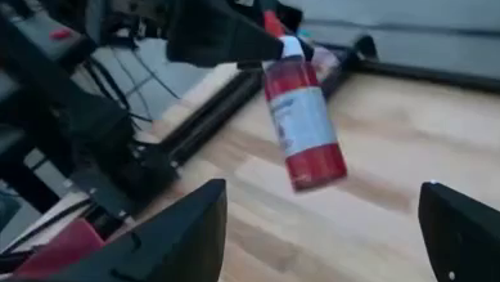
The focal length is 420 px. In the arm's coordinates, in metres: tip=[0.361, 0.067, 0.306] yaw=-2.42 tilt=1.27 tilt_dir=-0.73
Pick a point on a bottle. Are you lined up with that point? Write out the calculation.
Bottle: pixel (305, 125)
Spot straight below the gripper: below the picture
Gap right in the picture ≈ -0.028 m
Gap up in the picture ≈ 0.129 m
Picture right, in the arm's axes = (cos(yaw), sin(yaw)) = (cos(-2.42), sin(-2.42)) = (-0.751, -0.661)
Picture up, in the arm's axes = (-sin(yaw), cos(yaw)) = (0.661, -0.751)
Move = gap right · picture right + gap up · picture up = -0.028 · (-0.751, -0.661) + 0.129 · (0.661, -0.751) = (0.106, -0.078) m
Goal = tip + move = (0.361, 0.067) + (0.106, -0.078) = (0.467, -0.011) m
Length of the move = √(0.106² + (-0.078)²) = 0.132 m
Lined up (within 0.02 m)? 0.132 ≥ 0.02, so no
